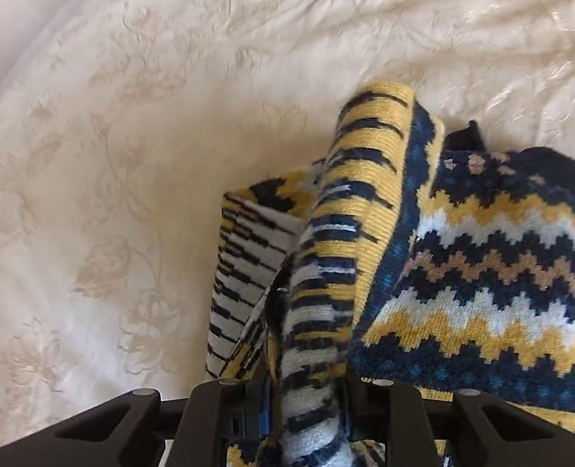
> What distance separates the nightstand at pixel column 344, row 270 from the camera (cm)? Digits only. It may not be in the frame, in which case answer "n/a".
n/a
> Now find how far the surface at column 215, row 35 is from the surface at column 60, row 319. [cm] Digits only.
29.0
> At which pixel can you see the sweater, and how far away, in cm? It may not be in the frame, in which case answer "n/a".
column 353, row 223, 13.7 cm
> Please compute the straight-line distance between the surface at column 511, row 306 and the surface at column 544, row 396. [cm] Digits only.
4.7
